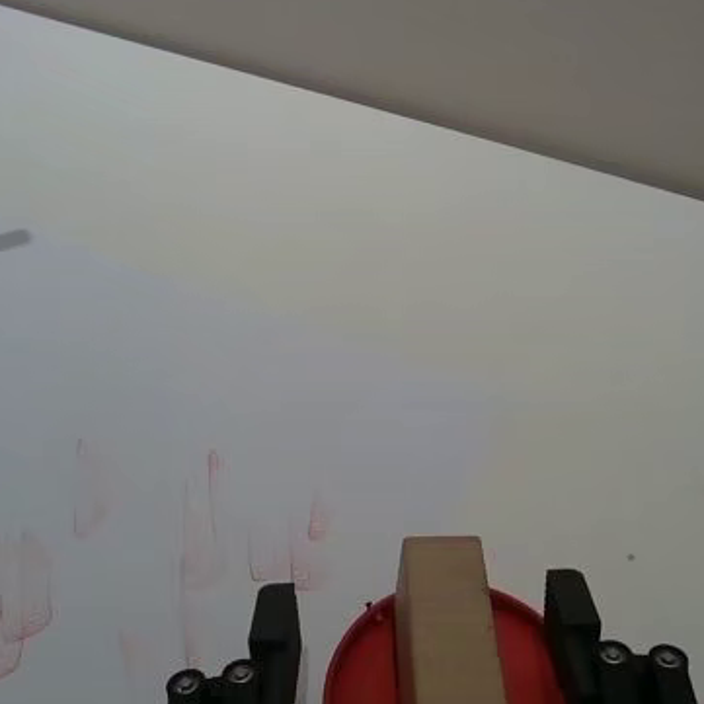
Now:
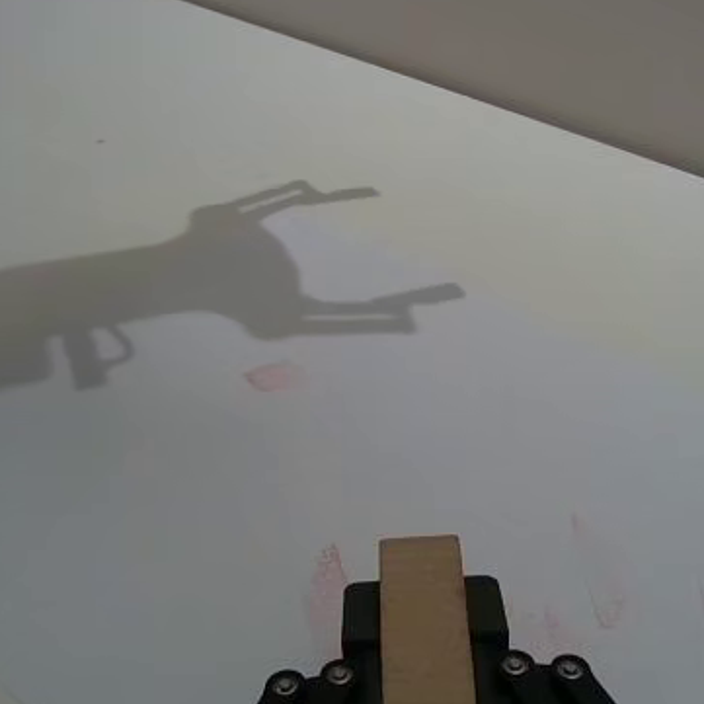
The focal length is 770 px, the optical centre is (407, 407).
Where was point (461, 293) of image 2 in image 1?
[27, 238]
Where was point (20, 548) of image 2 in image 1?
out of view
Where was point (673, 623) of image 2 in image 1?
[148, 521]
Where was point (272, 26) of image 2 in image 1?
out of view
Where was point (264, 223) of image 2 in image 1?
out of view
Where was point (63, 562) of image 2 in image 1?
out of view
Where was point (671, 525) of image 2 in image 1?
[174, 433]
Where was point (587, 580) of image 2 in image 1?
[75, 495]
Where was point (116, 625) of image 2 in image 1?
out of view
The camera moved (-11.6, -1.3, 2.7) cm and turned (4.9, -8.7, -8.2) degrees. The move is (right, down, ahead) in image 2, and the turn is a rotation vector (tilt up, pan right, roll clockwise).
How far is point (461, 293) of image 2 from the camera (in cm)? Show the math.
In image 1: (27, 238)
Lens distortion: small
With the camera's turn undone = (27, 238) rotated by (-4.9, 8.7, 8.2) degrees = (189, 273)
Parallax in x = 189 - 461 = -272 px
Pixels from centre = 189 - 407 = -218 px
Depth = (focal length * move right - pixels from centre * move ahead) / parallax = (770 * (-11.6) - (-218) * 2.7) / (-272) = (-8932 - (-588.6)) / (-272) = -8343.4 / (-272) = 30.7 cm
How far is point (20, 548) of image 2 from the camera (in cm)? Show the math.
In image 1: out of view, so can't triangulate
Depth by eye: about 20.3 cm
